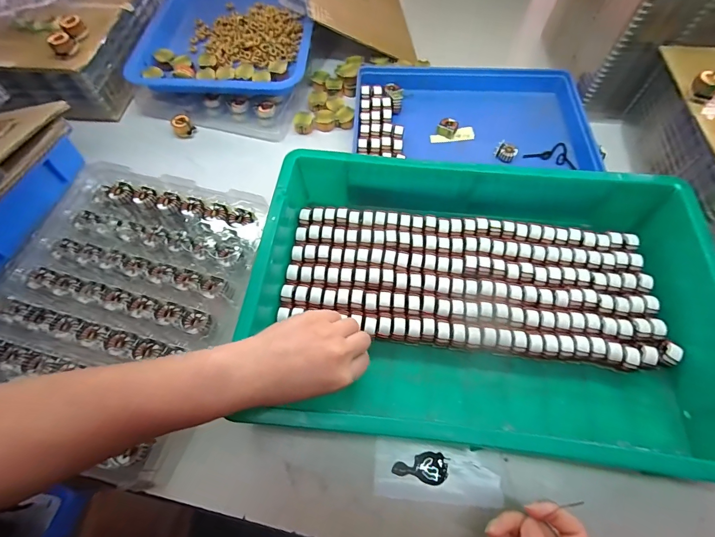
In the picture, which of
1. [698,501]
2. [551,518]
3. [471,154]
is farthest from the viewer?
[471,154]

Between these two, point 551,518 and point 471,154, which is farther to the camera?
point 471,154

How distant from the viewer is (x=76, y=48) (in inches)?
19.99

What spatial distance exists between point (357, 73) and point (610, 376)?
0.506 metres

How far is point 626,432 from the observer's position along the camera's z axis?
33.6cm

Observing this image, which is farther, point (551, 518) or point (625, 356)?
point (625, 356)

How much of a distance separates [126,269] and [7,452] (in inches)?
9.09

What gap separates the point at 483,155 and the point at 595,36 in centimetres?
23.4

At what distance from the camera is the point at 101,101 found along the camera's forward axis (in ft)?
1.773

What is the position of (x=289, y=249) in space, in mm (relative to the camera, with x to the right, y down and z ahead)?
(-77, -21, 400)

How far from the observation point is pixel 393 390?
1.162ft

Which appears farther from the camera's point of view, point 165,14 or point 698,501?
point 165,14

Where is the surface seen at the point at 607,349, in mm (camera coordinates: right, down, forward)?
(245, 79, 345)

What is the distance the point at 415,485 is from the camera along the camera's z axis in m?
0.320

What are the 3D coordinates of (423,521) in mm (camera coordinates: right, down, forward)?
(58, 221, 308)

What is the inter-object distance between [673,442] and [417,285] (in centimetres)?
27.5

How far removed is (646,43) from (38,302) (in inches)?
30.79

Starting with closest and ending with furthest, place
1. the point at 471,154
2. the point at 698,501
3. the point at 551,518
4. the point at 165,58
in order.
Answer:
the point at 551,518, the point at 698,501, the point at 471,154, the point at 165,58

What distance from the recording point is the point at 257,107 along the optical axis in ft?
1.714

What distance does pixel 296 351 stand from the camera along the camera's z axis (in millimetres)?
260

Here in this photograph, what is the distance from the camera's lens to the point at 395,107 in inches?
20.81

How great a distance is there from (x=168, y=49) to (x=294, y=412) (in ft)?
1.978

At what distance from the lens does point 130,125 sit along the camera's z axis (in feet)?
1.848
